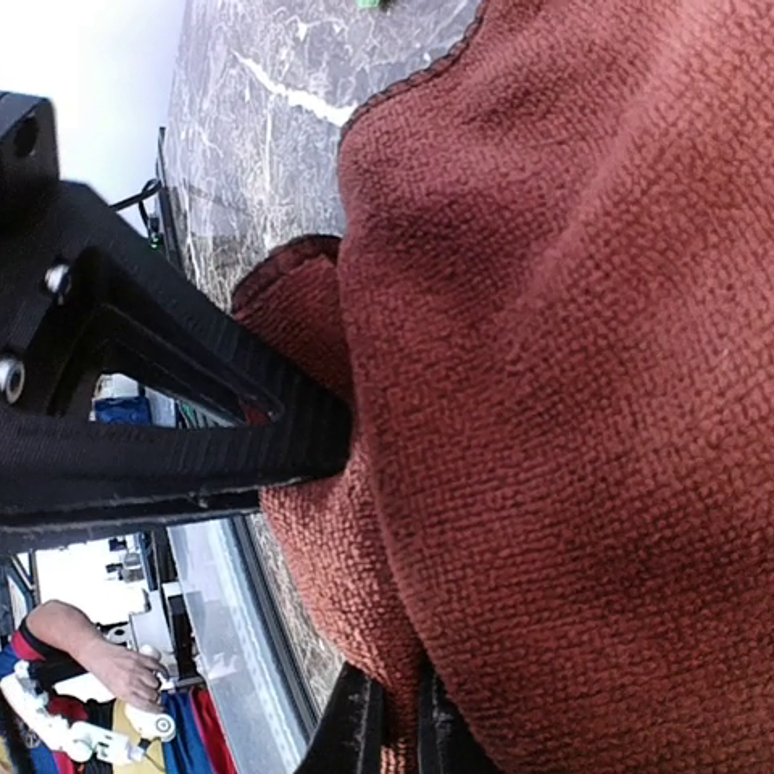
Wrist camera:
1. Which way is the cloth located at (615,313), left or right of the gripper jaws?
Right.
